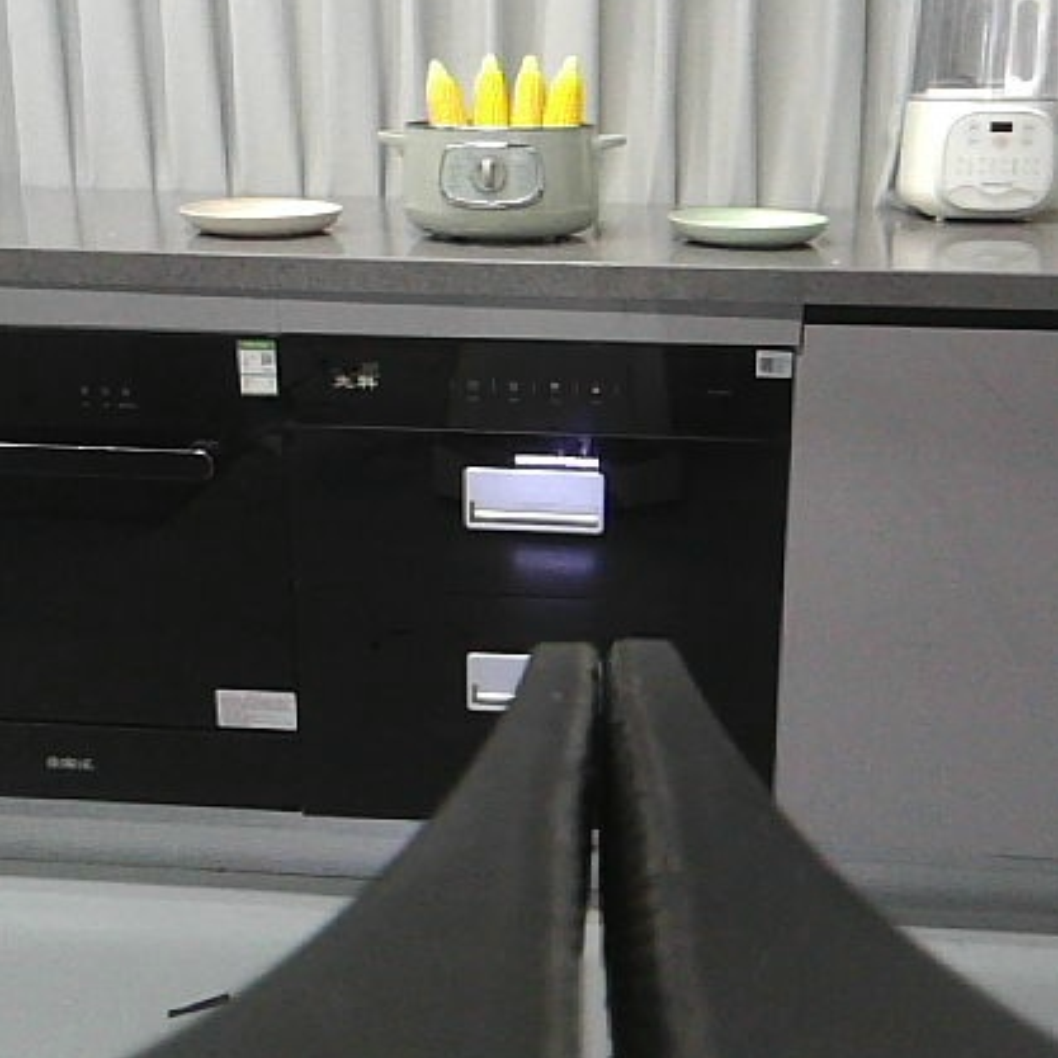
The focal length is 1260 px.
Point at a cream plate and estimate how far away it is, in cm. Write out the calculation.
Pixel: (257, 219)
Edges: (183, 216), (338, 216)
Size in pixels = 338 - 183 = 155 px
Actual size ≈ 18.2 cm
Distance from the camera = focal length * actual size / size in pixels = 1260 * 18.2 / 155 = 147.9 cm
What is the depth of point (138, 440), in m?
1.48
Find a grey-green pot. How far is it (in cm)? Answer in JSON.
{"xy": [501, 189], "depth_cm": 145.2}
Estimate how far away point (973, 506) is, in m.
1.43
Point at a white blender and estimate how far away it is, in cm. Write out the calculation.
Pixel: (985, 84)
Edges: (911, 79), (1055, 88)
Size in pixels = sqrt((1055 - 911)^2 + (88 - 79)^2) = 144 px
Actual size ≈ 21.4 cm
Distance from the camera = focal length * actual size / size in pixels = 1260 * 21.4 / 144 = 187.2 cm
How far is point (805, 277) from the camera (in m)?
1.36
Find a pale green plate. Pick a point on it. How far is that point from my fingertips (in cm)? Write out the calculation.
Where the fingertips would meet: at (609, 732), depth ≈ 12.0 cm
Pale green plate: at (752, 229), depth ≈ 147.2 cm
Ahead = object depth - fingertip depth = 147.2 - 12.0 = 135.2 cm
Right of the fingertips ≈ 16.8 cm
Down from the fingertips ≈ -25.2 cm
Total distance = sqrt(ahead^2 + right^2 + down^2) = sqrt(135.2^2 + 16.8^2 + (-25.2)^2) = 138.6 cm
